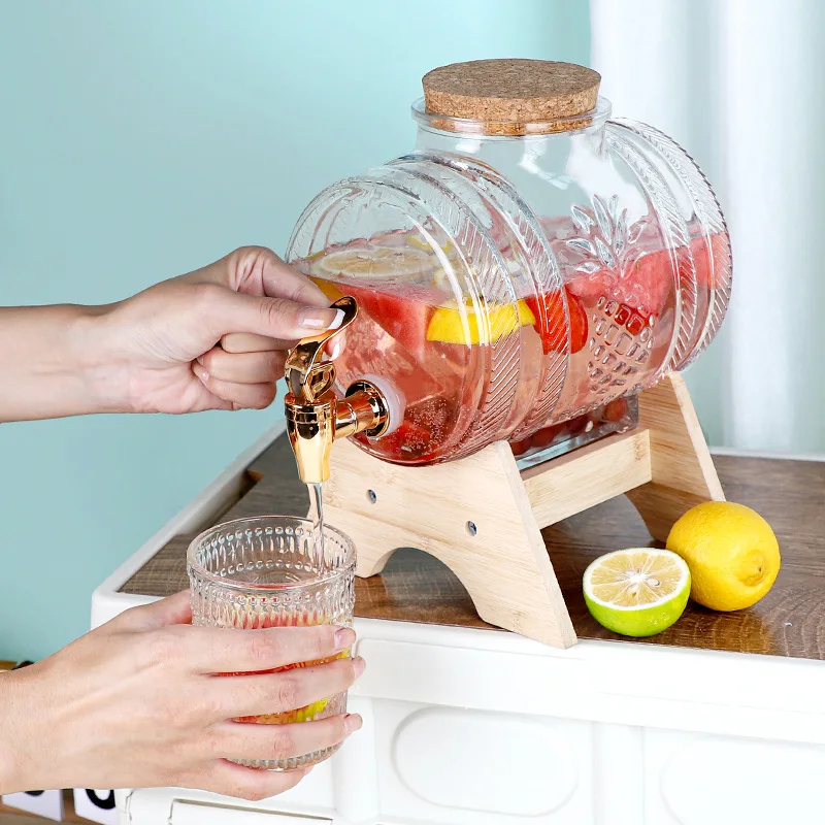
What's the distance from my viewpoint to the wooden stand? [cm]
86.2
What's the z-distance of the lime half from the camera? [cm]
88.3
How far does the ribbed glass tumbler lie from the point of view of this shot? [cm]
80.0
Tell me the distance between the cork stopper at pixel column 510, row 96 and the wooden stand at pixel column 519, row 507. [cm]
19.7
what is distance of the glass beverage dispenser to the camera
[cm]
82.4
Is point column 799, row 297 further away from the camera than the cork stopper?
yes
